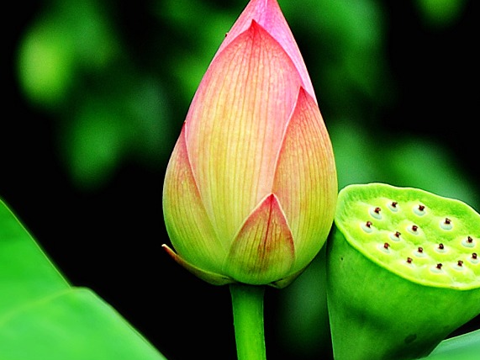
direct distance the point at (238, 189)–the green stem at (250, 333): 2.6 inches.
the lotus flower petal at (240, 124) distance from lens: 21.2 inches.
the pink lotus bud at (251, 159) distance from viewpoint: 21.2 inches.
